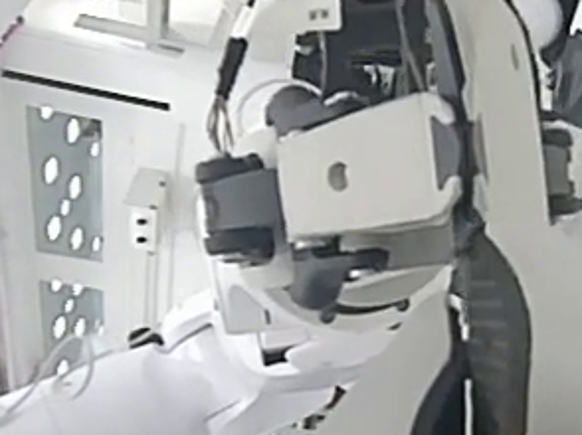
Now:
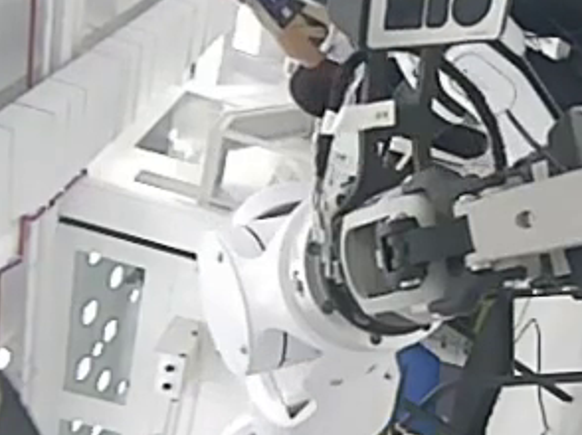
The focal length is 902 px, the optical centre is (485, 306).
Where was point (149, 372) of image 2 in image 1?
[122, 227]
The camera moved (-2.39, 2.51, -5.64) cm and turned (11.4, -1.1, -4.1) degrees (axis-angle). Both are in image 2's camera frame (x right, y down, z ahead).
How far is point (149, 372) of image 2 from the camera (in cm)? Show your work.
Same point in image 1: (122, 227)
Lens distortion: too large to triangulate
Estimated depth ≈ 570.2 cm
